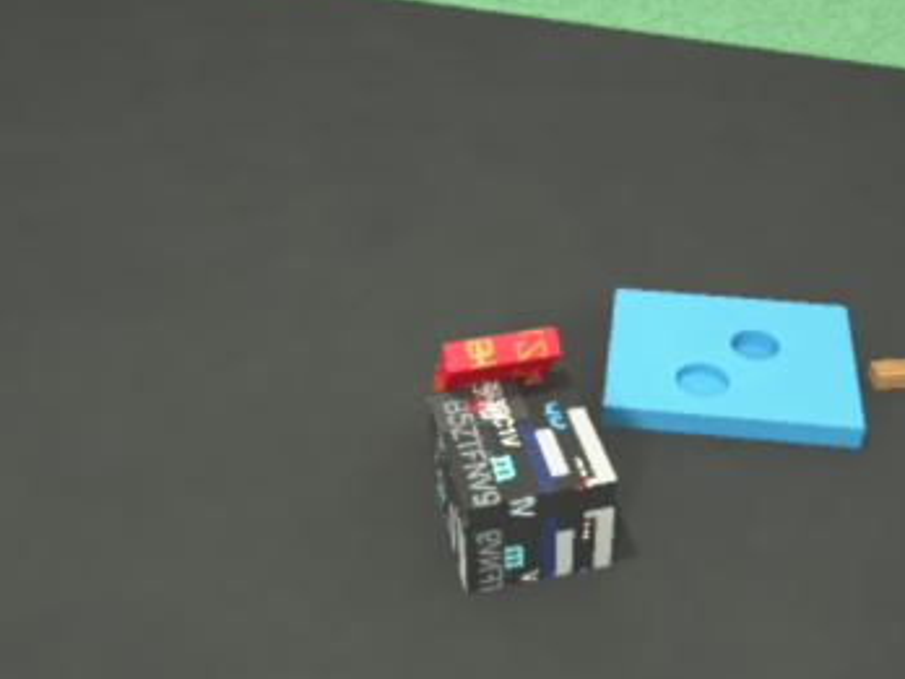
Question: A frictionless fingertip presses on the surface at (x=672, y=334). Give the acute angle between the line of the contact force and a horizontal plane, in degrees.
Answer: 90

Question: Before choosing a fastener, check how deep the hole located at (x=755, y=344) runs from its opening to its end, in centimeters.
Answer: 0.9

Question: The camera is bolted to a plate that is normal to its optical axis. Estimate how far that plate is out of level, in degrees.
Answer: 52

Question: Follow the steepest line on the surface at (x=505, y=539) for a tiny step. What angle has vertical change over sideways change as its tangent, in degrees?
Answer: 90

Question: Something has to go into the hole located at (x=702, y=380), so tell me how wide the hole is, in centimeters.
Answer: 2.3

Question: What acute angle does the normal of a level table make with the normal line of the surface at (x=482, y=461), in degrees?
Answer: 0

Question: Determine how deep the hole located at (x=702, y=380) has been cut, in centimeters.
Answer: 0.6

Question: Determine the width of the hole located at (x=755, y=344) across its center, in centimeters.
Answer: 2.2

